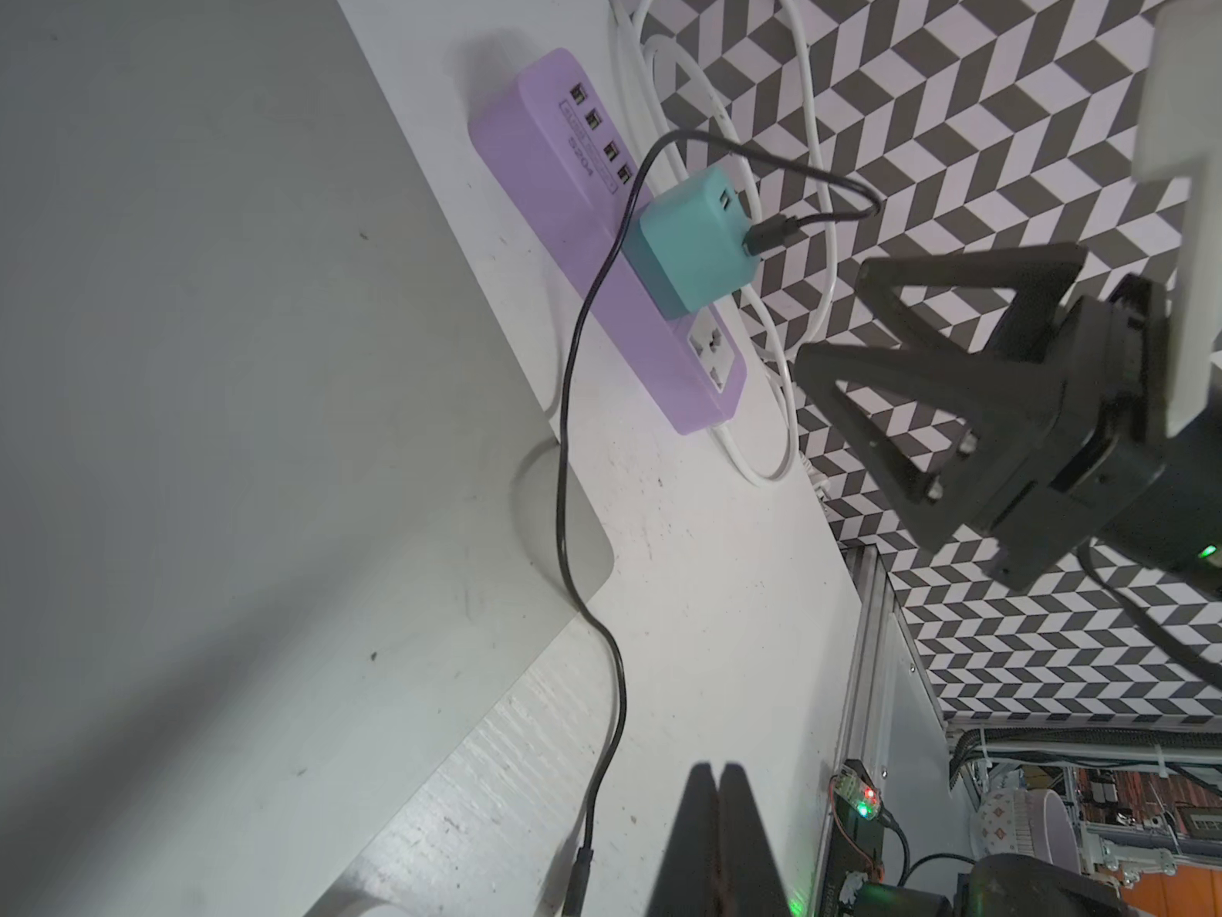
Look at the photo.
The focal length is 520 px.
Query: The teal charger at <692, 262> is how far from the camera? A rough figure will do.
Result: About 23 centimeters.
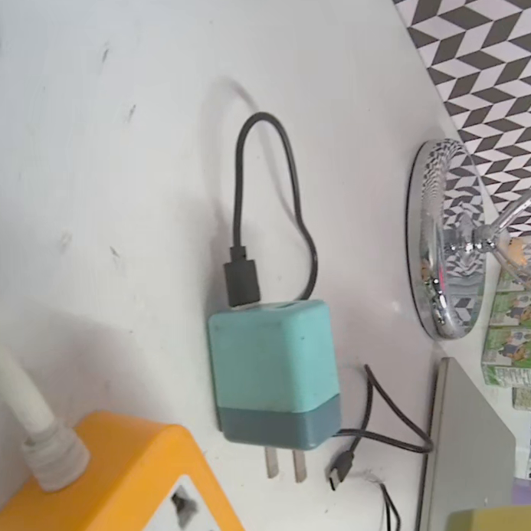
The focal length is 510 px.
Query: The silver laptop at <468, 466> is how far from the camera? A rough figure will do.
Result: About 45 centimeters.
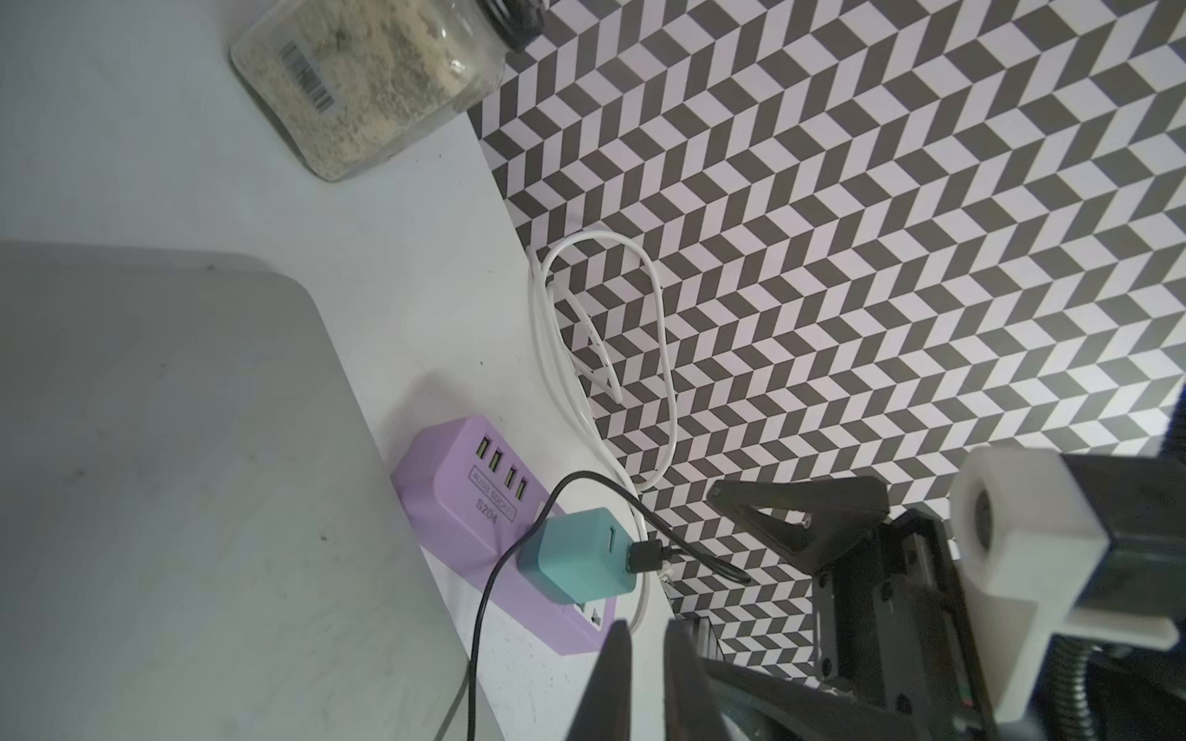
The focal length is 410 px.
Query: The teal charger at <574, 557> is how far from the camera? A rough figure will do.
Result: About 20 centimeters.
